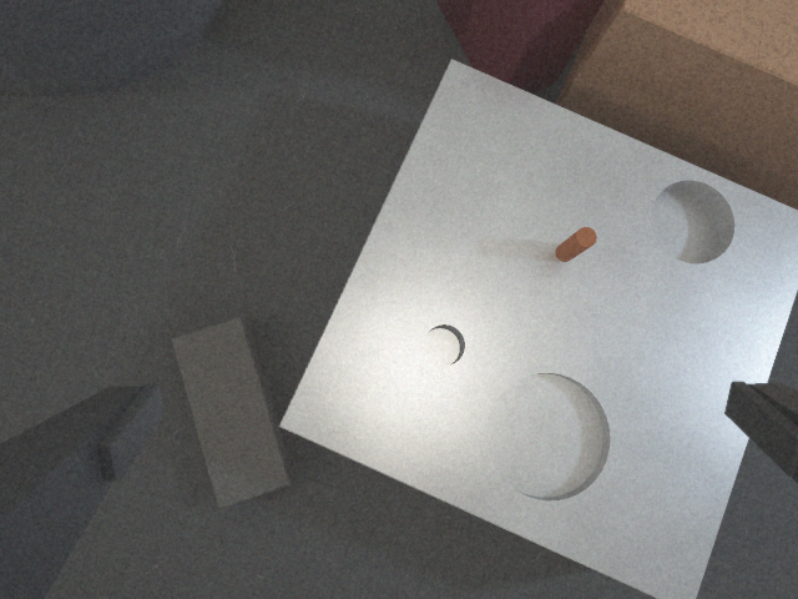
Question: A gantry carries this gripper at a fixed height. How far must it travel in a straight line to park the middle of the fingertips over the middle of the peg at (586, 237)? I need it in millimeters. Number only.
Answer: 85

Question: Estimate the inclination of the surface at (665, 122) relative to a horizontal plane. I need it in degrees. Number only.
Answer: 90

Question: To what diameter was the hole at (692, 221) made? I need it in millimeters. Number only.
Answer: 35

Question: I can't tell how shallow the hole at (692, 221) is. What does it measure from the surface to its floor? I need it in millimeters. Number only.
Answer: 12

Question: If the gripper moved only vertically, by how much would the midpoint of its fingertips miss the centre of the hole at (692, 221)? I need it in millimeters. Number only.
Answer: 136

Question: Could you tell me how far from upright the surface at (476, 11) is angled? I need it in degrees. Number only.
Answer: 0

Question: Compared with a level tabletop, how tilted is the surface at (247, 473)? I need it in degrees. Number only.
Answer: 0

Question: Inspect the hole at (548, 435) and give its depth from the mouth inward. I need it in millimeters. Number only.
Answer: 7

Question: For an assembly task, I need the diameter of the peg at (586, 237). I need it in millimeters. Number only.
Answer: 8

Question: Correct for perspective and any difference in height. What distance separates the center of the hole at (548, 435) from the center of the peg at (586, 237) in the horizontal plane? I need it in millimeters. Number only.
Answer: 72

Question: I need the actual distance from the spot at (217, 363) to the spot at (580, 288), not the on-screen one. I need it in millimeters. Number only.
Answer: 164

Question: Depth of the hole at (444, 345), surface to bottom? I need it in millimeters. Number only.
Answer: 14

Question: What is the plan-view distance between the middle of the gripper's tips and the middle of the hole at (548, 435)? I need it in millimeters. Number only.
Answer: 57

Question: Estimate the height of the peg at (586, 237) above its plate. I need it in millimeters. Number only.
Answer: 24

